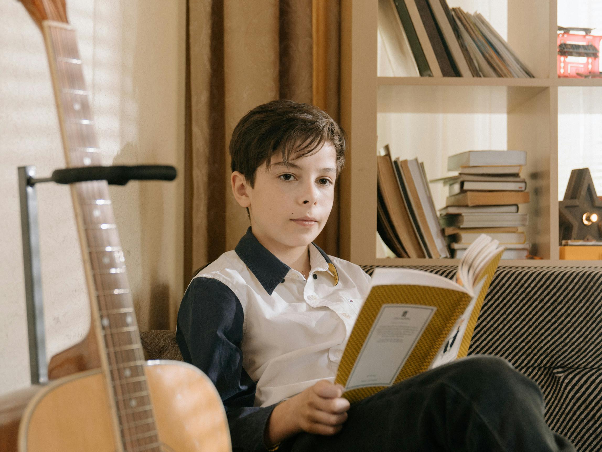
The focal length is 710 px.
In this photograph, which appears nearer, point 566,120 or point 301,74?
point 301,74

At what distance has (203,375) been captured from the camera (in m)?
0.71

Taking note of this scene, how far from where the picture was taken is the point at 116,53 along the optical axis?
1.14m

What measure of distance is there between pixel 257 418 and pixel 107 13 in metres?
0.67

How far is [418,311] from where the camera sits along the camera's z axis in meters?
0.79

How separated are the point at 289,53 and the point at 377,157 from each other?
13.7 inches

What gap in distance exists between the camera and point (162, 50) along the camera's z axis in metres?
1.43

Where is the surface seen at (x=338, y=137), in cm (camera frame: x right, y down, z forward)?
(6, -16, 123)

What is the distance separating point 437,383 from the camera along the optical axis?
784mm

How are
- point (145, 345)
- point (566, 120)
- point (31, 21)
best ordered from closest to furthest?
point (31, 21) → point (145, 345) → point (566, 120)

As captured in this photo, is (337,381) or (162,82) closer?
(337,381)

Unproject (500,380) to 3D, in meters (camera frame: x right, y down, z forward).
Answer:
(0.21, 0.16, 0.76)

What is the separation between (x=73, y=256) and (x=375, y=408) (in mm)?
447

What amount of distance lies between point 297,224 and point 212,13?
2.44 ft

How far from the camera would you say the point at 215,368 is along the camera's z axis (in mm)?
1001

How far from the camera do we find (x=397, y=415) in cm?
81

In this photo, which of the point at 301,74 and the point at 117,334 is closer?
the point at 117,334

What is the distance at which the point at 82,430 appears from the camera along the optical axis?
585 mm

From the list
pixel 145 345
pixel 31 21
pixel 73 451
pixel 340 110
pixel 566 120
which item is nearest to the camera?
pixel 73 451

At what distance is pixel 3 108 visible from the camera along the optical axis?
0.76m

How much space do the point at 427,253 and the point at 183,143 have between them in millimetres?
613

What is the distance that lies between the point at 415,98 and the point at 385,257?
0.41 meters

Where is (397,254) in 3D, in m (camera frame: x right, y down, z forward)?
(0.21, 0.06, 1.57)
